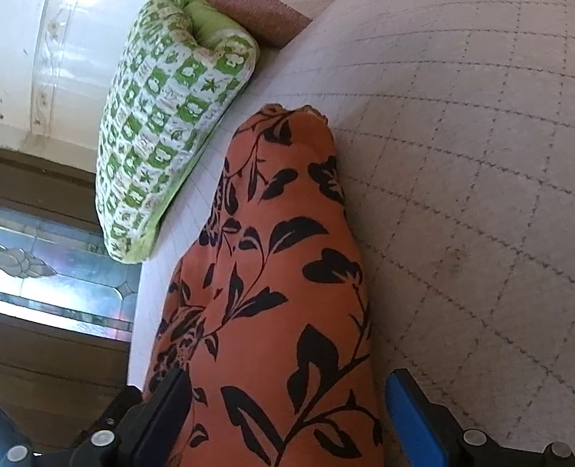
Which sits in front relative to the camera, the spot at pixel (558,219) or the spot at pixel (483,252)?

The spot at pixel (558,219).

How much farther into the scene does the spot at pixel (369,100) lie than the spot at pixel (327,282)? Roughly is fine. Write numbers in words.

Nine centimetres.

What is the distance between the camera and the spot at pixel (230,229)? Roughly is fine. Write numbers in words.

Twenty-three centimetres.

